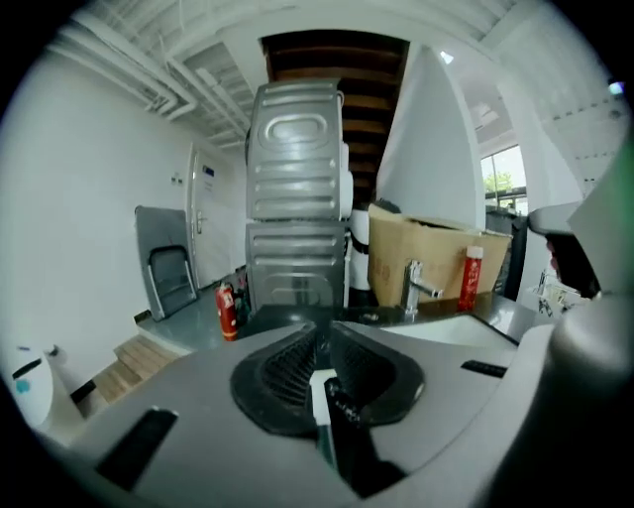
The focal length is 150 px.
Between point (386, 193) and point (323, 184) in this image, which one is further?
point (386, 193)

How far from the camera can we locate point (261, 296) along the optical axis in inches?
29.55

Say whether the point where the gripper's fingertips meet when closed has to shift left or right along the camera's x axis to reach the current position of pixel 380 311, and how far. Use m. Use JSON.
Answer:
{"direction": "right", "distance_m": 0.195}

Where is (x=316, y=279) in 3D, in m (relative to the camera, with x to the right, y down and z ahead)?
(-0.012, 0.136, 0.735)

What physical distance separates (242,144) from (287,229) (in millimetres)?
2423

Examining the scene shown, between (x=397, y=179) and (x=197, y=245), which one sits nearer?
(x=397, y=179)

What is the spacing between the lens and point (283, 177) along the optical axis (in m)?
0.665

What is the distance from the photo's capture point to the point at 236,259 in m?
2.718

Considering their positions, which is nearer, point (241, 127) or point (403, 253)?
point (403, 253)

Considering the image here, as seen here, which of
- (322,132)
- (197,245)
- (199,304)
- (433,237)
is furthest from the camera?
(197,245)

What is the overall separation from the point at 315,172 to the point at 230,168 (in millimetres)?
2608

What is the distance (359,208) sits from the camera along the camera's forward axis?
135.7cm

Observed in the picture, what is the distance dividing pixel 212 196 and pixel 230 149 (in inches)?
37.63

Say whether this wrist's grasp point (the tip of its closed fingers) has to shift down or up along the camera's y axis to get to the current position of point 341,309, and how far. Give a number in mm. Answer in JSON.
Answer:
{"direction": "down", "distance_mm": 140}

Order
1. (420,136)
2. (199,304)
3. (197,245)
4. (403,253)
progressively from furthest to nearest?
(197,245)
(199,304)
(420,136)
(403,253)

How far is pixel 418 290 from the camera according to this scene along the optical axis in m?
0.366

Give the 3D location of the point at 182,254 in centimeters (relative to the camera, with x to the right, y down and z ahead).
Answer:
(-152.4, 2.9, 133.5)

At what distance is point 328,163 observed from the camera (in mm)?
654

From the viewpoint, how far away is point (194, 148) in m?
1.440

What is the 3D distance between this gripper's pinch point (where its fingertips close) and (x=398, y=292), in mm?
540

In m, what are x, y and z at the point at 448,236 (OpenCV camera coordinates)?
(0.442, -0.052, 0.417)

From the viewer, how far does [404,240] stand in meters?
0.503

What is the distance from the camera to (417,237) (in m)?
0.451

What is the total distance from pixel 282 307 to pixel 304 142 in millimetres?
742

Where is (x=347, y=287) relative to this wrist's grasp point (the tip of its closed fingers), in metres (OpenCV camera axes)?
(0.136, 0.127, 0.634)

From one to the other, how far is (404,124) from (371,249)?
156.1 centimetres

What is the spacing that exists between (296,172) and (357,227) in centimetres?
86.0
